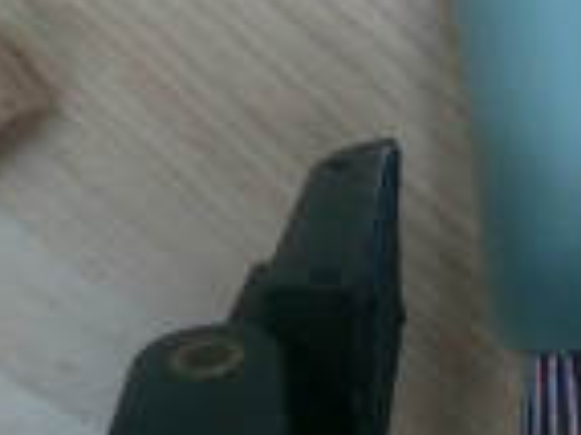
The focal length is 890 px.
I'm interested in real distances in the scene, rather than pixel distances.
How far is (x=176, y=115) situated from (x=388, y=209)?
4.9cm

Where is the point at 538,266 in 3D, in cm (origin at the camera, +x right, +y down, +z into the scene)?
(2.6, 0.5, 9.1)

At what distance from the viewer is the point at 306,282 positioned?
0.074m

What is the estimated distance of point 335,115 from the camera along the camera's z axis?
127mm

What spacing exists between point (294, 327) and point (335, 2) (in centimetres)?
6.3

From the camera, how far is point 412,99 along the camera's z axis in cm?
12.5

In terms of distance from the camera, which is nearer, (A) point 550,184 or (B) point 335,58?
(A) point 550,184

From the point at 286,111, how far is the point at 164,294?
0.032 metres

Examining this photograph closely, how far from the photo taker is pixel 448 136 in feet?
0.412

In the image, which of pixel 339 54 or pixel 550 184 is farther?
pixel 339 54

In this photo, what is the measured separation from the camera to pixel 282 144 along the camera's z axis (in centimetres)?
12.9

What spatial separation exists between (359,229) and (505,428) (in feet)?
0.218

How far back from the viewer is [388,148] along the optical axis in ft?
0.313

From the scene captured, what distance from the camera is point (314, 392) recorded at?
75 mm

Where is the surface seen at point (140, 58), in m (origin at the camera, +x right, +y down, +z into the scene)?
(-0.020, -0.022, 0.129)

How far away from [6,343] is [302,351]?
0.253ft

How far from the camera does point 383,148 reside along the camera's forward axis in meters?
0.095

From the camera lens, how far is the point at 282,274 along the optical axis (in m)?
0.076

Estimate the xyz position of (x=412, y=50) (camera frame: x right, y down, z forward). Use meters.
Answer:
(0.017, -0.024, 0.124)
